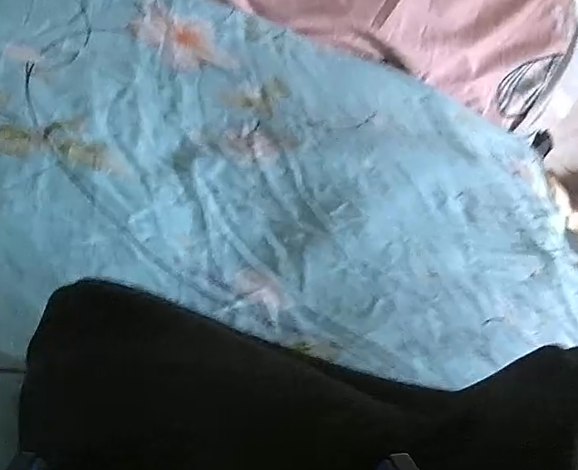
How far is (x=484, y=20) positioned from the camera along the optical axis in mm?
731

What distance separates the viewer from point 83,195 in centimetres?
25.0

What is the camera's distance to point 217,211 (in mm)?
307

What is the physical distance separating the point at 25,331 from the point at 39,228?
59 mm

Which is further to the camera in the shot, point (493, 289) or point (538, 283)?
point (538, 283)

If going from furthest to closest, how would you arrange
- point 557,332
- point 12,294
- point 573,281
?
1. point 573,281
2. point 557,332
3. point 12,294

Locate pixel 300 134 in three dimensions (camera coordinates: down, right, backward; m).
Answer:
(-0.084, 0.011, -0.424)

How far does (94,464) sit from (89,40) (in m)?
0.361

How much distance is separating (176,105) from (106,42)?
0.300 feet

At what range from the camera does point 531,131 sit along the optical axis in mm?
917

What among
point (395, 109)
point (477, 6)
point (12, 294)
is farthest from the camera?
point (477, 6)

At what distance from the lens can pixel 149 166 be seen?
11.92 inches

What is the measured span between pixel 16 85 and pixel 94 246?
0.468ft

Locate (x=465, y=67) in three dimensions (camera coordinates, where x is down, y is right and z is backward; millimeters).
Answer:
(-273, 286, -762)

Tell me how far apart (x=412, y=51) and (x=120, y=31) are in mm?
437

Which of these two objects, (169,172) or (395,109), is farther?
(395,109)

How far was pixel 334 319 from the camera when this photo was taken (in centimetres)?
27.9

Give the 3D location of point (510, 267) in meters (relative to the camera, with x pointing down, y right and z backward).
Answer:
(0.023, 0.210, -0.454)

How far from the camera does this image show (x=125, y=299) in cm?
15.8

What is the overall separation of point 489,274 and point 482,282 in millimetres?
23

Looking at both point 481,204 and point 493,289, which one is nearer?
point 493,289

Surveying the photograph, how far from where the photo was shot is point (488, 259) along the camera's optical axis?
0.438m

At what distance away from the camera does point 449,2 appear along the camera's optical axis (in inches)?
26.94
